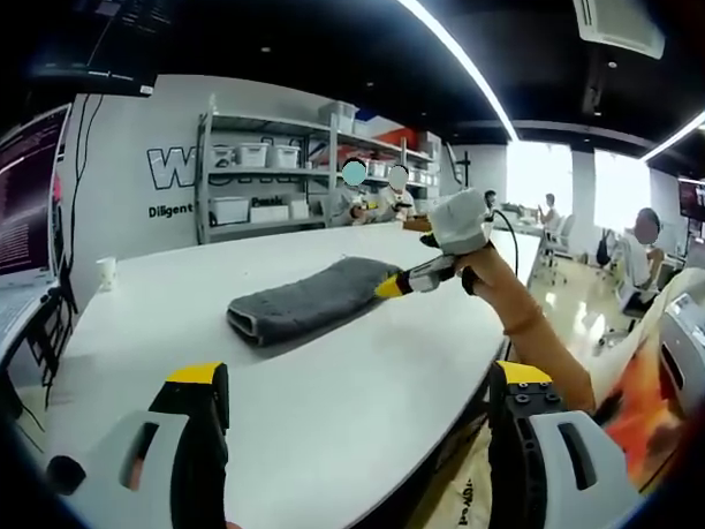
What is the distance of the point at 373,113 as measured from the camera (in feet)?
12.564

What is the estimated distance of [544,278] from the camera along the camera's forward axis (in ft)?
10.570

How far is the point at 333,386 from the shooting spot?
24.8cm

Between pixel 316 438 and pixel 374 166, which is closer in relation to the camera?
pixel 316 438

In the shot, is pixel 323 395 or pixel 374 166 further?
pixel 374 166

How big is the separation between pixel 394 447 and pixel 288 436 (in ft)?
0.310

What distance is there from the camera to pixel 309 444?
170mm

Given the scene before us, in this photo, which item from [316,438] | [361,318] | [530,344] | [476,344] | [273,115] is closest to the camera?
[316,438]

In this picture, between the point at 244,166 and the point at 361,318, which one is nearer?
the point at 361,318

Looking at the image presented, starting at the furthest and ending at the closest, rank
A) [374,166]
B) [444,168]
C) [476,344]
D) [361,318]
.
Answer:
1. [444,168]
2. [374,166]
3. [361,318]
4. [476,344]

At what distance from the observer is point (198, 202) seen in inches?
87.47

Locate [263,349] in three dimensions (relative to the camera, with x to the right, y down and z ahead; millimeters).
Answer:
(-124, 118, 309)

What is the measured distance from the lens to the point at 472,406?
0.226 m

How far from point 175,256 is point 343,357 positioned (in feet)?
2.917

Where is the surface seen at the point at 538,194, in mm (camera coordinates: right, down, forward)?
(4426, -1650, 4407)

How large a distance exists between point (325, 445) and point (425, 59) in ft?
11.823

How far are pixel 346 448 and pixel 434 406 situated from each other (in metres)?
0.102

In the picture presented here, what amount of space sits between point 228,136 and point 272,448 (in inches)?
116.54

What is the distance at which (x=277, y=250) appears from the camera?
2.978ft

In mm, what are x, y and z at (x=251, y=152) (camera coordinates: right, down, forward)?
(-954, -1046, 1996)

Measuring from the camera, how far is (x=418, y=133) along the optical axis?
479.2 cm

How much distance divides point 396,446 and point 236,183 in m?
2.942

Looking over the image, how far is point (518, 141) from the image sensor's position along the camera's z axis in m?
4.174
